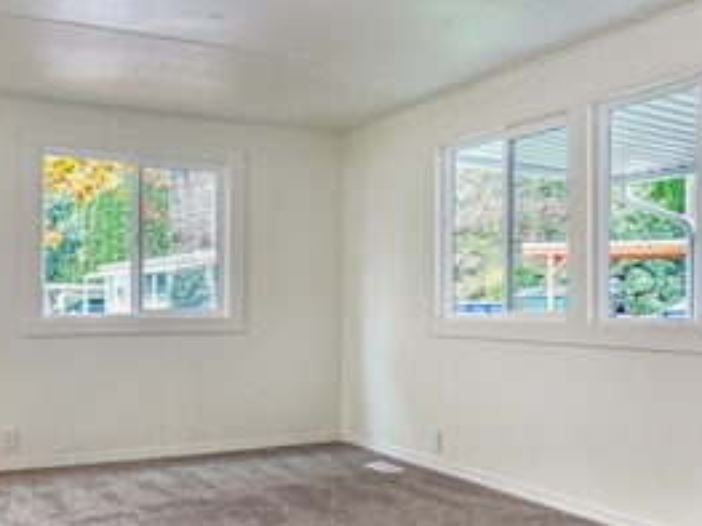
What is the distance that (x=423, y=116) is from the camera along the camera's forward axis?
18.9 feet

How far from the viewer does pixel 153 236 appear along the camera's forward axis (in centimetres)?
613

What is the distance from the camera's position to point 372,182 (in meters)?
6.36

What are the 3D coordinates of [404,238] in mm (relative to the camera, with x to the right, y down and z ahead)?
(377, -160, 5942)

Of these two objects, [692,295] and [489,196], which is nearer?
[692,295]

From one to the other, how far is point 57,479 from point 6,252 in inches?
57.8

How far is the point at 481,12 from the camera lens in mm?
3898

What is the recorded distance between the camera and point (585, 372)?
4.36 m

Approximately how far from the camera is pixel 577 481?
4.37m

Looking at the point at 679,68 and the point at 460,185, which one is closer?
the point at 679,68

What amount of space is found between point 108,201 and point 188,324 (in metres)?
1.00

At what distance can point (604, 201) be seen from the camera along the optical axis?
14.2 ft

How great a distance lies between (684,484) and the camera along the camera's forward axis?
3.75 metres

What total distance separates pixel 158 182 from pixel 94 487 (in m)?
2.17

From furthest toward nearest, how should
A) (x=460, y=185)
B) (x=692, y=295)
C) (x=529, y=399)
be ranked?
(x=460, y=185) > (x=529, y=399) > (x=692, y=295)

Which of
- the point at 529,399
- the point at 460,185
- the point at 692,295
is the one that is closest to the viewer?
the point at 692,295

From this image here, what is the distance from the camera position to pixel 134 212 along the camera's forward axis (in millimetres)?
6037

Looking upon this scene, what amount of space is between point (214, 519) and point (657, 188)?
8.90 feet

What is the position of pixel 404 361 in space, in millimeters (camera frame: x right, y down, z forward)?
(376, 683, 5919)

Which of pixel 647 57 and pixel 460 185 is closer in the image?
pixel 647 57

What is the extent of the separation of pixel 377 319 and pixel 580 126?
2338mm

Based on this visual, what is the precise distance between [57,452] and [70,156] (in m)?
1.95

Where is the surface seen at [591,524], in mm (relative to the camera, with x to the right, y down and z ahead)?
(1180, 1281, 4140)
